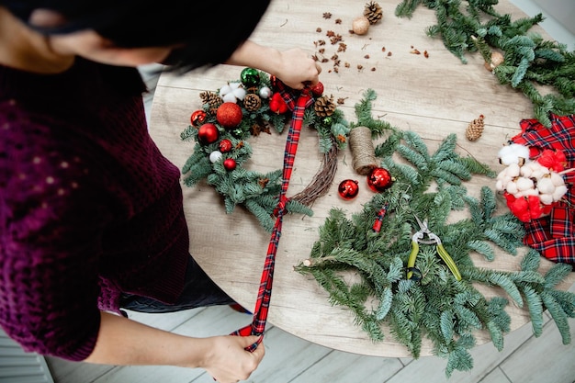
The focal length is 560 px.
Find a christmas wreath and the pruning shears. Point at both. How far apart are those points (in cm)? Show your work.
Christmas wreath: pixel (249, 121), depth ~ 130.4 cm
Pruning shears: pixel (429, 241), depth ~ 125.4 cm
Offset across the image ~ 49.1 cm
Depth offset = 130.4 - 125.4 = 5.0 cm
Distance = sqrt(offset across the image**2 + depth offset**2) = sqrt(49.1**2 + 5.0**2) = 49.4 cm
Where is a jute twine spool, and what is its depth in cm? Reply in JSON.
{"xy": [362, 151], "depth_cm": 127.5}
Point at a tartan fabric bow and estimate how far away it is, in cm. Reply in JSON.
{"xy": [279, 211], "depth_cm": 121.2}
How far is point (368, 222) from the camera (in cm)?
125.6
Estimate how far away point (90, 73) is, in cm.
84.9
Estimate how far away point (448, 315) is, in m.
1.187
